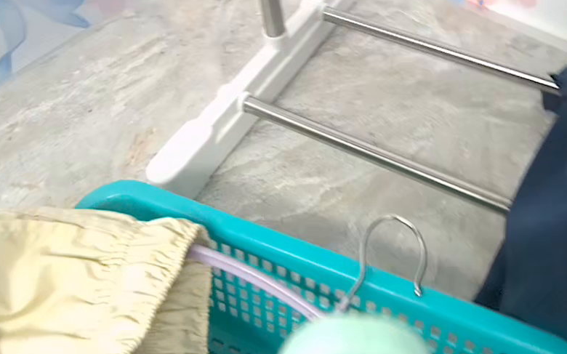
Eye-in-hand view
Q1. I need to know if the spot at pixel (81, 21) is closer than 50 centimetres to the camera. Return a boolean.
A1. false

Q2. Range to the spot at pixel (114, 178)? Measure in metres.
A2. around 0.518 metres

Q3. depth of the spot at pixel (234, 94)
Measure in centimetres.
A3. around 50.0 centimetres

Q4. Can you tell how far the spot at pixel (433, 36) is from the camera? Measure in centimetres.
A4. around 58.2 centimetres

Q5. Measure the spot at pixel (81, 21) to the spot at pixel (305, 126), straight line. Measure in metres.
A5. around 0.427 metres

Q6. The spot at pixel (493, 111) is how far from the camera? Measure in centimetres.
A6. around 50.4 centimetres

